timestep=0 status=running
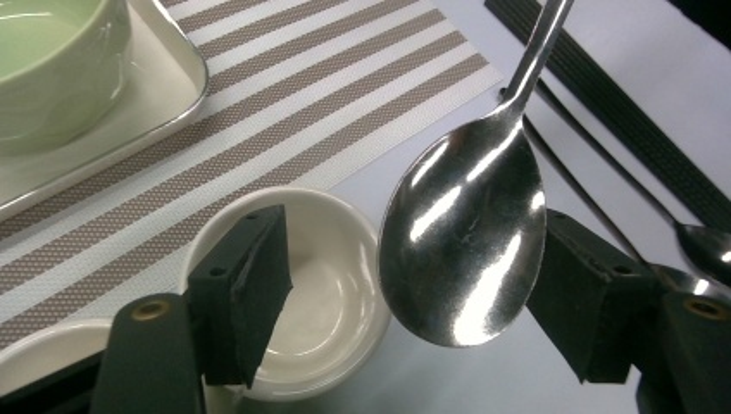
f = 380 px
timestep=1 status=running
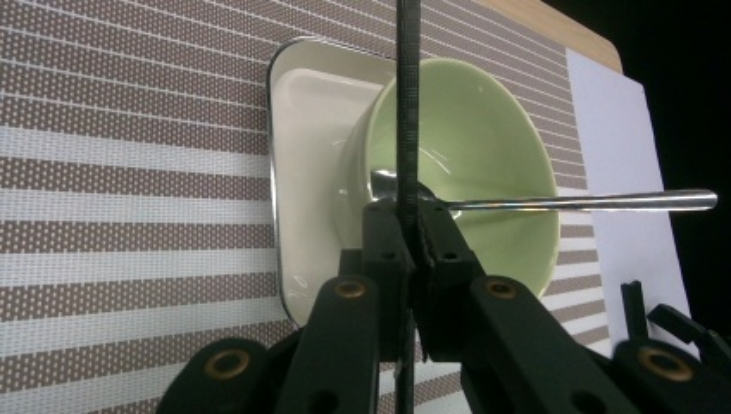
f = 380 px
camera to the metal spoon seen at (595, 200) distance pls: That's 193 mm.
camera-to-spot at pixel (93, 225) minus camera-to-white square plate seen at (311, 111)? About -58 mm.
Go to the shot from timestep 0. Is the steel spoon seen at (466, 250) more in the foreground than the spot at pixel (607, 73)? Yes.
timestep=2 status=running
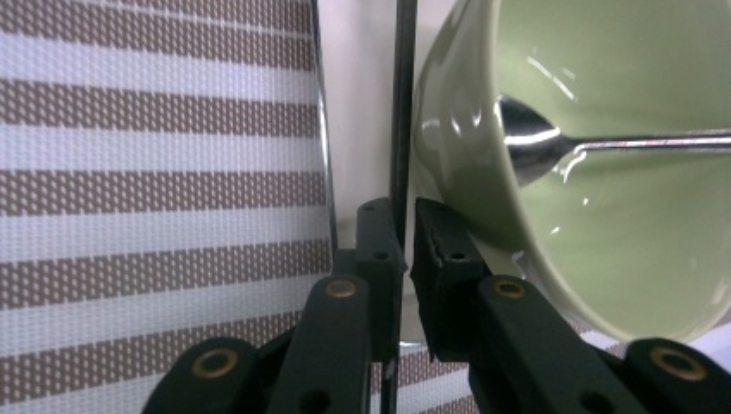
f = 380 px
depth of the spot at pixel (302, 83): Around 125 mm.
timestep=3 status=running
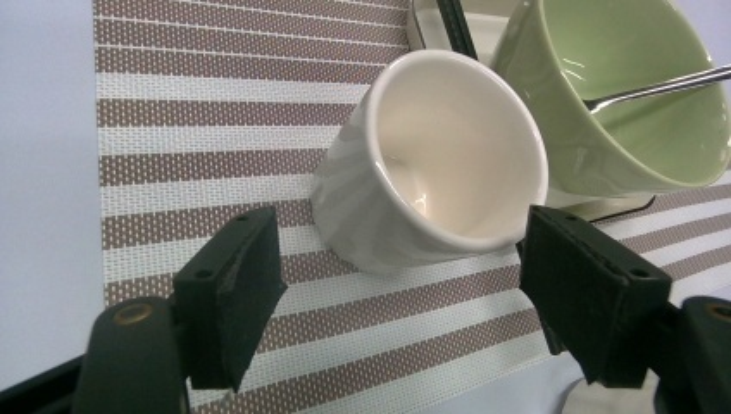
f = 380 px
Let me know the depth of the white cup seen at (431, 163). 165 mm from the camera.
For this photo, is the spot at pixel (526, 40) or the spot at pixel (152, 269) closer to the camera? That's the spot at pixel (152, 269).
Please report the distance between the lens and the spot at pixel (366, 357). It's about 150 mm away.
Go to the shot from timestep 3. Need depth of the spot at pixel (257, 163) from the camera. Around 154 mm.
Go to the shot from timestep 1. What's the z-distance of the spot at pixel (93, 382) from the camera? It's roughly 134 mm from the lens.
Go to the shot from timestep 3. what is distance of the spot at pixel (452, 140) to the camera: Approximately 151 mm.
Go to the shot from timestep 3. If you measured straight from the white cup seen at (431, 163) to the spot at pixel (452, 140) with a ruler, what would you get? Roughly 18 mm.
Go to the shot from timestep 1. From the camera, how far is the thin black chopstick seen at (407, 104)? Close to 89 mm.
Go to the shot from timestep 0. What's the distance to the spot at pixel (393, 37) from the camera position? 247 mm from the camera.
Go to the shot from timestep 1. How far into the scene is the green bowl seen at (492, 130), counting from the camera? Roughly 203 mm from the viewpoint.
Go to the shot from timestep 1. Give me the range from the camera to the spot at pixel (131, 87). Roughly 156 mm.
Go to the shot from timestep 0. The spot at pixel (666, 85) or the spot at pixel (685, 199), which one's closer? It's the spot at pixel (685, 199).
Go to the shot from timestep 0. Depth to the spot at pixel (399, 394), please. Its depth is about 167 mm.
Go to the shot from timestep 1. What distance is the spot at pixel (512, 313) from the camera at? Roughly 66 mm from the viewpoint.
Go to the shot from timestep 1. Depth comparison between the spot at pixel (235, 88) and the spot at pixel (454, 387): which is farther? The spot at pixel (454, 387) is more distant.
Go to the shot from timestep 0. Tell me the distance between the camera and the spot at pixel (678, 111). 269 mm or so.
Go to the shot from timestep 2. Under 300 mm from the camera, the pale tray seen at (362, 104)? Yes.
